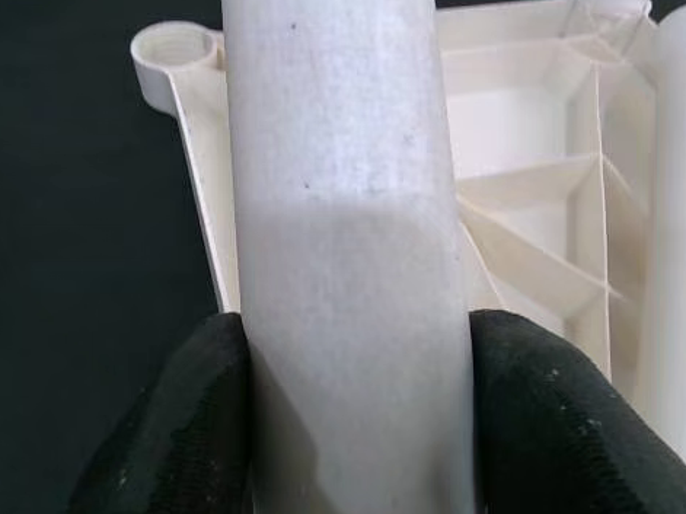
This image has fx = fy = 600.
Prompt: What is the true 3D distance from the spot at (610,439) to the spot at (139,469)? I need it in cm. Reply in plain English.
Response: Around 5.0 cm.

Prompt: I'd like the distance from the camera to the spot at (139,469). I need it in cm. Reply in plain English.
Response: Around 6.0 cm.

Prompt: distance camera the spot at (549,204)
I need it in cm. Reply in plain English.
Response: Depth: 30.3 cm.

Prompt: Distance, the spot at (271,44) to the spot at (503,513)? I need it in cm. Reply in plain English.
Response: Looks like 7.4 cm.

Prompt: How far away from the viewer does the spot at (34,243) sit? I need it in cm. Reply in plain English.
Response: It's about 29.8 cm away.

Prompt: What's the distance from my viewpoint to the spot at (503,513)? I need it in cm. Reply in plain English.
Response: Roughly 7.8 cm from the viewpoint.

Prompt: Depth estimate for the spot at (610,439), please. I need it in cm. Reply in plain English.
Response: 6.4 cm, roughly.

